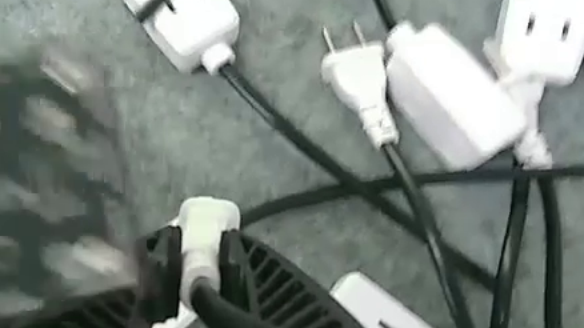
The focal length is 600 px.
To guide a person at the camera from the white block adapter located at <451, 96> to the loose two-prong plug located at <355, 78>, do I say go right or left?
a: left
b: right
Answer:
a
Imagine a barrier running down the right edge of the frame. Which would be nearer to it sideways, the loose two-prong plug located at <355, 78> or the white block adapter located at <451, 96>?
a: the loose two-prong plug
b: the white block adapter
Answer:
b
